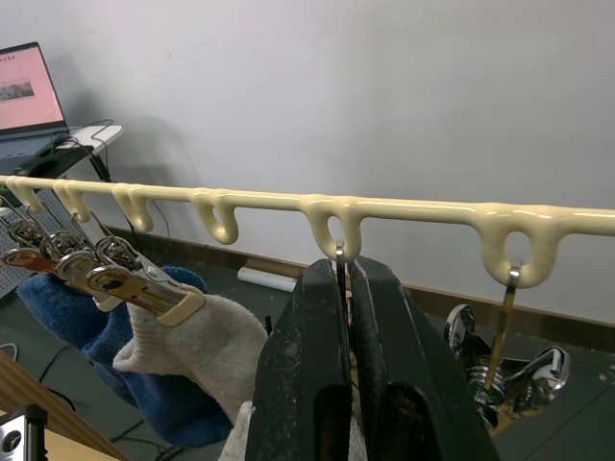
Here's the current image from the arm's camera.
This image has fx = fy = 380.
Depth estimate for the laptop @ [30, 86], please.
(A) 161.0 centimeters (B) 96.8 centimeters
B
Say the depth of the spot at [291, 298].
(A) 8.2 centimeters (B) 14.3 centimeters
A
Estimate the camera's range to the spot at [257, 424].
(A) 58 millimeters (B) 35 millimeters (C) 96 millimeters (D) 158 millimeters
A
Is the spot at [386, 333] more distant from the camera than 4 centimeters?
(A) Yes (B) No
A
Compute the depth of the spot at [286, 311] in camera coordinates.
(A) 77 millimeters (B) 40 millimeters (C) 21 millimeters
A
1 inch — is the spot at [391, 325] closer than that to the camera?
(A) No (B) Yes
A
